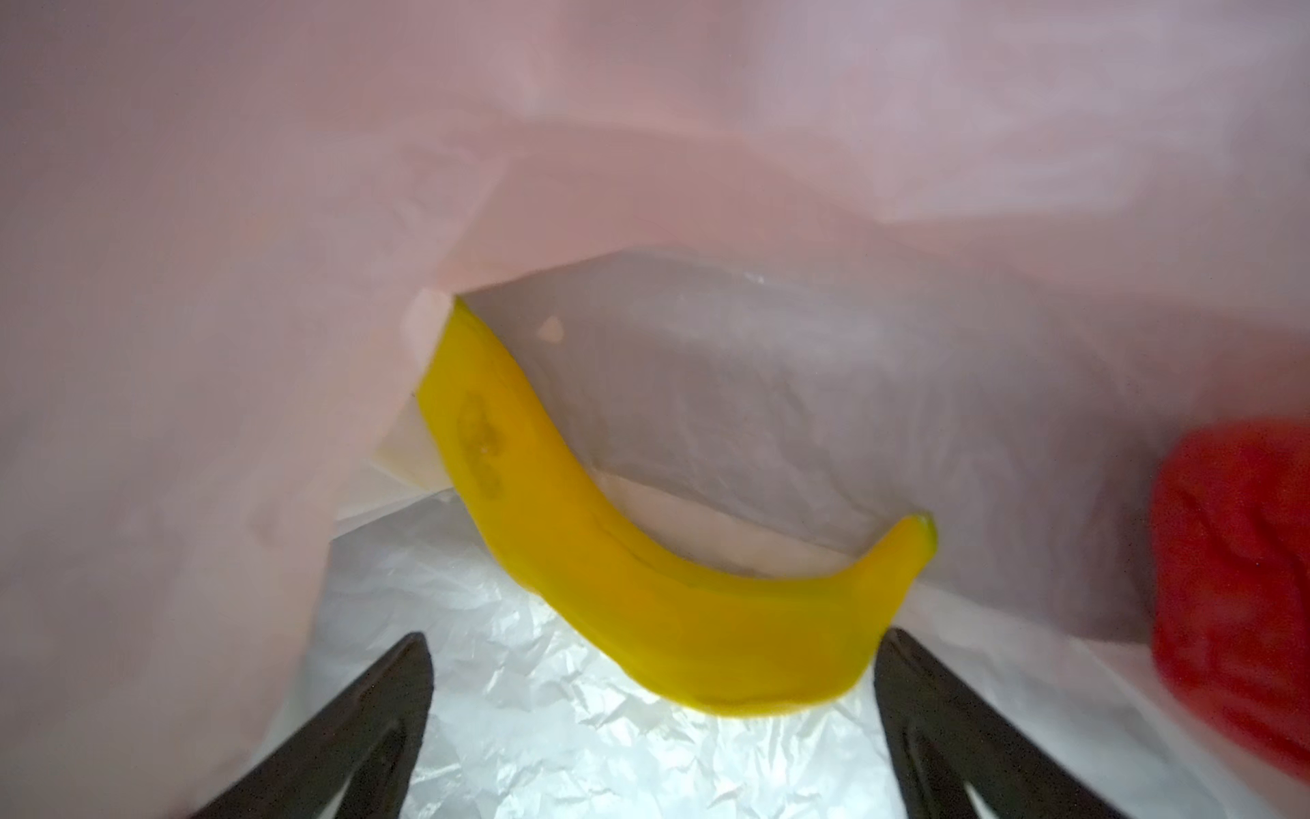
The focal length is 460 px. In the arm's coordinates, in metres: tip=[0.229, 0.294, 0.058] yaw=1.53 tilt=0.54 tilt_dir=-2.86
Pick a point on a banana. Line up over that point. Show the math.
Banana: pixel (744, 646)
Where the gripper would land: (668, 613)
Offset right in the image ~ 0.019 m
Offset up in the image ~ -0.007 m
Image right, in the arm's axes = (cos(yaw), sin(yaw)) = (cos(1.53), sin(1.53)) = (0.041, 0.999)
Image up, in the arm's axes = (-sin(yaw), cos(yaw)) = (-0.999, 0.041)
Move = offset right * image right + offset up * image up = 0.019 * (0.041, 0.999) + (-0.007) * (-0.999, 0.041) = (0.008, 0.019) m
Target = tip + move = (0.229, 0.294) + (0.008, 0.019) = (0.237, 0.313) m
Distance to move = sqrt(0.008**2 + 0.019**2) = 0.021 m
Lined up before moving (within 0.02 m)? 0.021 >= 0.02, so no
